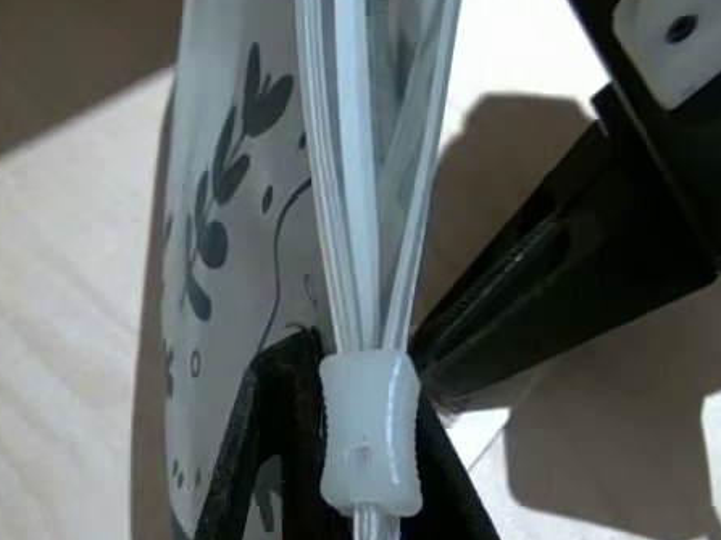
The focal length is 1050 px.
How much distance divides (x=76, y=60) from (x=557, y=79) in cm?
14.0

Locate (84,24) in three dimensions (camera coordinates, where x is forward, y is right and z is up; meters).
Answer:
(0.307, -0.080, 0.070)

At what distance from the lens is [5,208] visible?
271 millimetres

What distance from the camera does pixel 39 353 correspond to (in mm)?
251

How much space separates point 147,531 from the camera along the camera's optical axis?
9.18 inches

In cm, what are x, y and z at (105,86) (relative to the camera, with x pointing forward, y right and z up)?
(29.7, -7.2, 5.1)

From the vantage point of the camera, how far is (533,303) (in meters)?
0.24

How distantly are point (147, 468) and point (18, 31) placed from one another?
0.454 feet

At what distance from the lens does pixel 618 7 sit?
211mm

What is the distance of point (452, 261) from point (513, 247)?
4.8cm

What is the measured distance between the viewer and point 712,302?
296 mm

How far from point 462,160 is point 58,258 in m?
0.12

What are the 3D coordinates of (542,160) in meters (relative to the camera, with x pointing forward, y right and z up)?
(0.311, 0.050, 0.030)

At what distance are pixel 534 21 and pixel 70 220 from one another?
0.507 ft

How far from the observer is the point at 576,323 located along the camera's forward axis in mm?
236

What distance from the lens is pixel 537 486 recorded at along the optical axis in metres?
0.26

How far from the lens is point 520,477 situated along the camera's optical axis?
0.855ft
